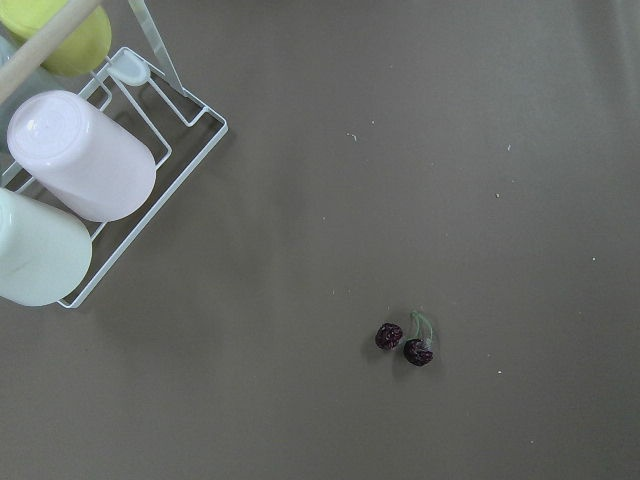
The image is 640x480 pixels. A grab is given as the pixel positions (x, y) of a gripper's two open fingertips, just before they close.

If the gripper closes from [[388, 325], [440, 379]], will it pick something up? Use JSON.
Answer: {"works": false, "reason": "blocked"}

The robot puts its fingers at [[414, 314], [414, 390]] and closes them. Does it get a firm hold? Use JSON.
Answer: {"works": true}

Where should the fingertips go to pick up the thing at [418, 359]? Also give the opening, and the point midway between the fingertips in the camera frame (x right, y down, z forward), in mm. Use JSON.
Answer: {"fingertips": [[411, 376], [419, 328]], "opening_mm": 45, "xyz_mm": [89, 103, 439]}

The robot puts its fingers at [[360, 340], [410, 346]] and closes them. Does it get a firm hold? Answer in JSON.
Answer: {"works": false, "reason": "blocked"}

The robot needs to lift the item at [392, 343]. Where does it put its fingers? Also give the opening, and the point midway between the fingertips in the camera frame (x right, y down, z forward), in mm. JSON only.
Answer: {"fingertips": [[384, 360], [388, 313]], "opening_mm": 44, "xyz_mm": [62, 89, 440]}

